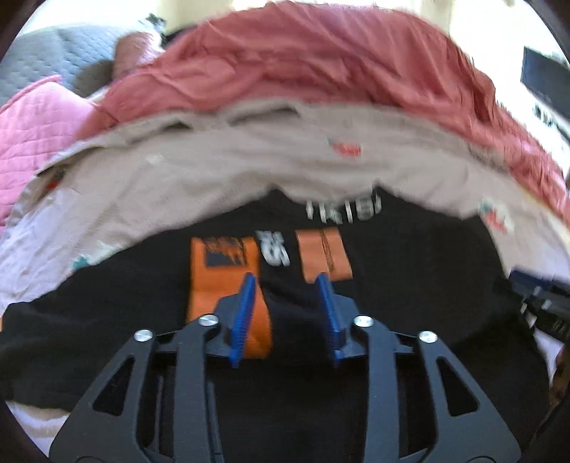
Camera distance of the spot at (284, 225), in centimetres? It's 20.4 cm away.
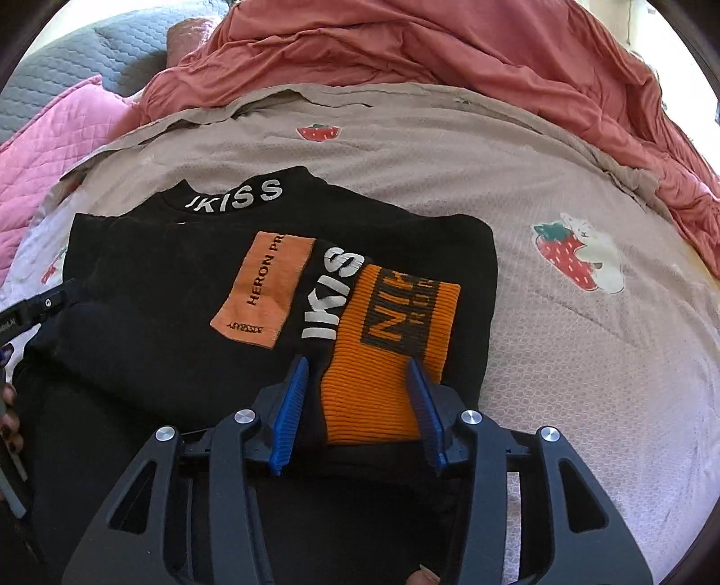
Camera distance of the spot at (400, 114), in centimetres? It's 31.7 cm away.
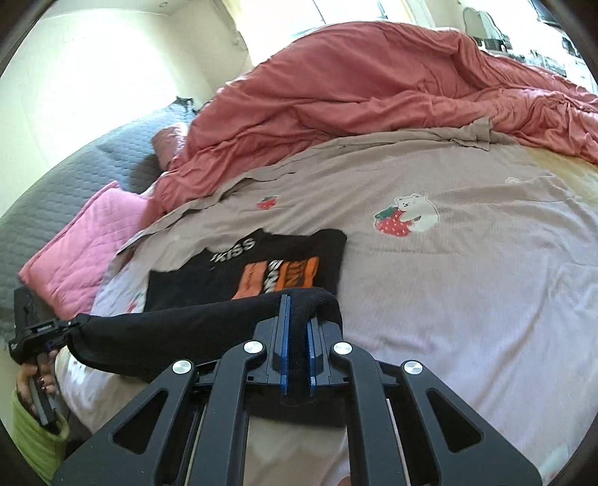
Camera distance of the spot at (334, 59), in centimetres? It's 46.5 cm away.
